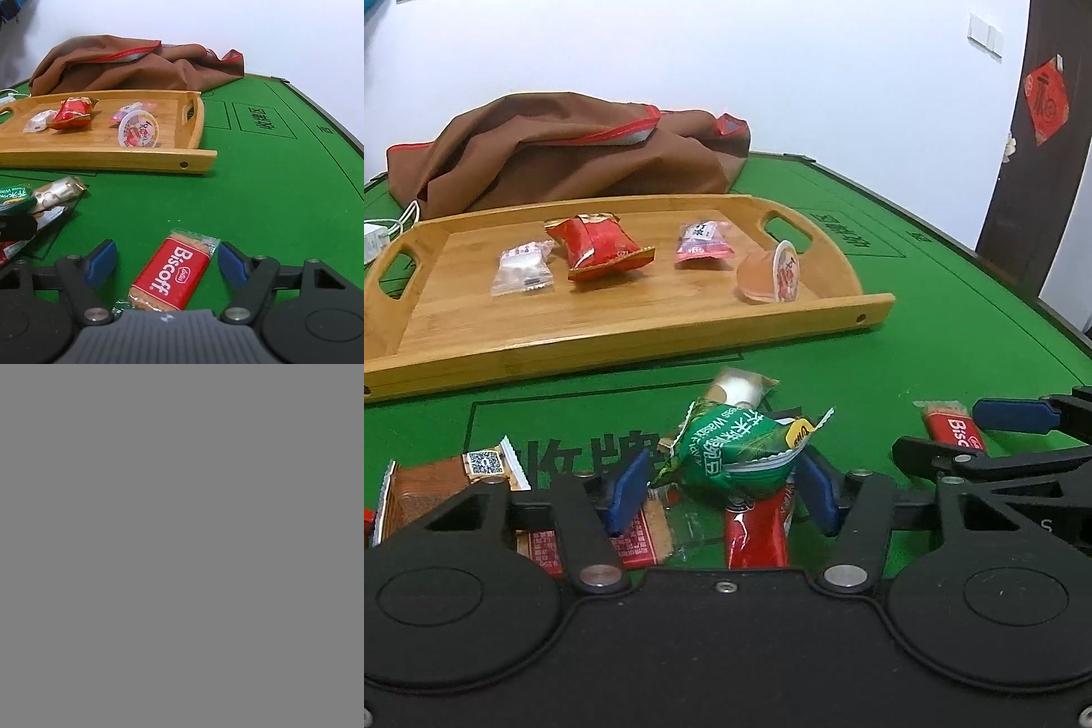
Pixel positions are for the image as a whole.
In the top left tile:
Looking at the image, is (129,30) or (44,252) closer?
(44,252)

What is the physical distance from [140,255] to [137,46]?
454 mm

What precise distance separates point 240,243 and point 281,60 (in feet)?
2.813

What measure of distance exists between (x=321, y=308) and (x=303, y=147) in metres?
0.331

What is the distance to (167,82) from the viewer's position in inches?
17.18

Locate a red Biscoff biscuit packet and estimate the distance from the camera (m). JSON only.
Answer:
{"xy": [171, 275], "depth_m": 0.146}

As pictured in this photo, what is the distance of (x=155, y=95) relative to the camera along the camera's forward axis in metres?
0.439

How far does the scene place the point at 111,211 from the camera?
0.204 metres

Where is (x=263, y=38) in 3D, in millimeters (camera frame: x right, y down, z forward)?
(310, -529, 747)

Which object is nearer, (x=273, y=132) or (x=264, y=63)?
(x=273, y=132)

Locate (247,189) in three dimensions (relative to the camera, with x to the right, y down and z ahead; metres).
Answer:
(0.066, 0.008, 0.241)

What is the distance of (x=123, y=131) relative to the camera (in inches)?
9.50

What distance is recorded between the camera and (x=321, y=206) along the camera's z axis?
0.224m

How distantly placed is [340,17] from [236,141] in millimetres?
866

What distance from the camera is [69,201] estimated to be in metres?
0.207

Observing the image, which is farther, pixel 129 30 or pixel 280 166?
pixel 129 30

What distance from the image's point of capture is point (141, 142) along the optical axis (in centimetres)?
25.8

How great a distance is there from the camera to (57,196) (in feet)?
0.638
